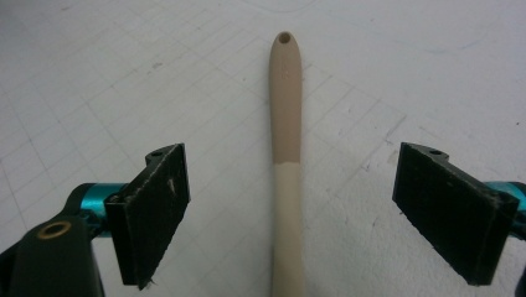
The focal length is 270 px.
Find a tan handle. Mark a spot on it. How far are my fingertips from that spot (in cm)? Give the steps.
Where the fingertips would meet: at (284, 163), depth ≈ 11.2 cm
Tan handle: at (285, 60), depth ≈ 19.6 cm
Forward = object depth - fingertip depth = 19.6 - 11.2 = 8.4 cm
Right of the fingertips ≈ 0.8 cm
Down from the fingertips ≈ -7.1 cm
Straight-line distance = √(forward² + right² + down²) = √(8.4² + 0.8² + (-7.1)²) = 11.0 cm
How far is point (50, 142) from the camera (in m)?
0.20
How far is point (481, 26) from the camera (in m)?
0.20
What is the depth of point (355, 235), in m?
0.14
